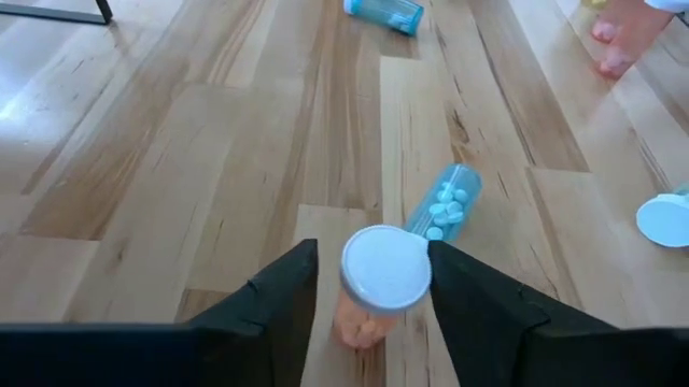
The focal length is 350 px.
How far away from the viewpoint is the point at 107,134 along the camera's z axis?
7.76 inches

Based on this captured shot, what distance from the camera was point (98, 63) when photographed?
0.763 ft

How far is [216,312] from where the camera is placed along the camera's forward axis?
0.204 feet

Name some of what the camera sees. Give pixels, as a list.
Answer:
- standing pink bottle (366, 317)

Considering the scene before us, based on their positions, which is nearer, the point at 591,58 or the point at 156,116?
the point at 156,116

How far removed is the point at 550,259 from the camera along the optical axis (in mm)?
177

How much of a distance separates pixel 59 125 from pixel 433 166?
217mm

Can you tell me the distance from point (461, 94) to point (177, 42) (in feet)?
0.691

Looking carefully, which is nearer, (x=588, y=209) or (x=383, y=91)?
(x=588, y=209)

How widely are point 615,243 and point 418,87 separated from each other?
0.503 ft

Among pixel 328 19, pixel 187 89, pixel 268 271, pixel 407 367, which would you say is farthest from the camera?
pixel 328 19

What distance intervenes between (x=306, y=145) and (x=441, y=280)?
0.134 metres

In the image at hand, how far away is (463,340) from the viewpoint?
0.082m

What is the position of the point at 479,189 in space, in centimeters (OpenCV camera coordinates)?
(6.9, -0.4, 18.1)

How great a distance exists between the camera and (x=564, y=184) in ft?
0.681

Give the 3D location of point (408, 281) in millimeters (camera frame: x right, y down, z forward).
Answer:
(17, 24, 98)

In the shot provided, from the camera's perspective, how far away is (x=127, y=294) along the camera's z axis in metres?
0.148

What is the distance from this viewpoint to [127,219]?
0.168 m
